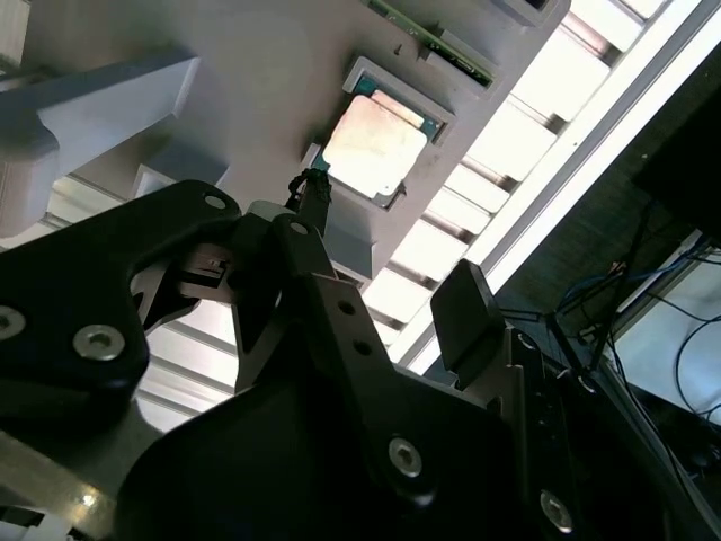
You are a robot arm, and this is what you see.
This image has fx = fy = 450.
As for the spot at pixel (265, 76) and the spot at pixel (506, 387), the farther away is the spot at pixel (265, 76).
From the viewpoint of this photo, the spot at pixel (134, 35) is 21.4cm away.
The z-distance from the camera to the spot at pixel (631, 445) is 9.7cm.
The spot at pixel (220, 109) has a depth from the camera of 23.2cm.
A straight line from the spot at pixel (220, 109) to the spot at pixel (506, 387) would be 20.1cm long.
